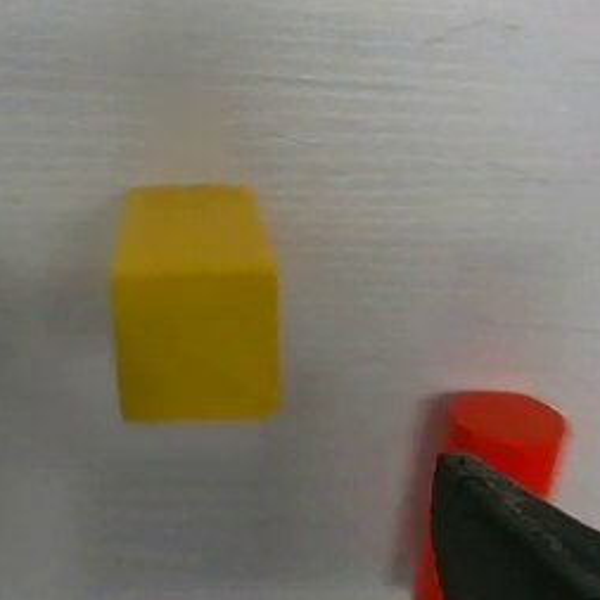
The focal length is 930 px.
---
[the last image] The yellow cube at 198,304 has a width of 2.5 cm.
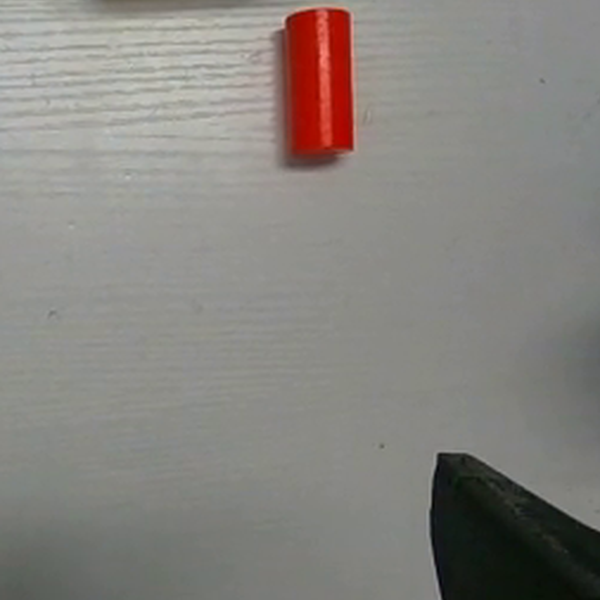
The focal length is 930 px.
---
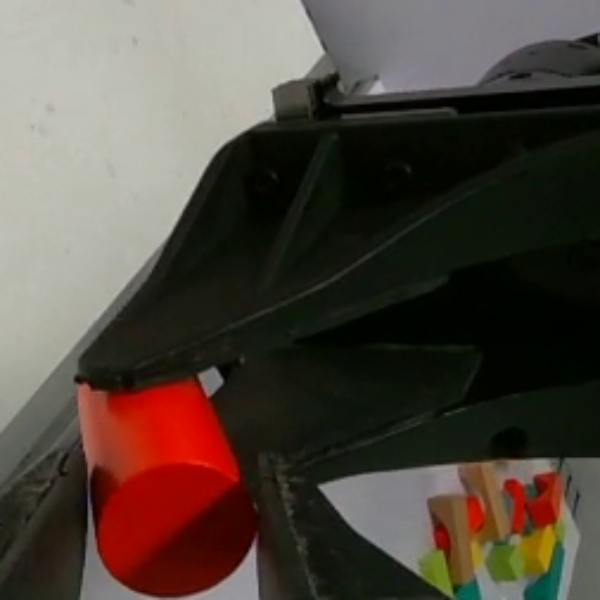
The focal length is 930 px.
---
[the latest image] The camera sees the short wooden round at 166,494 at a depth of 13.2 cm.
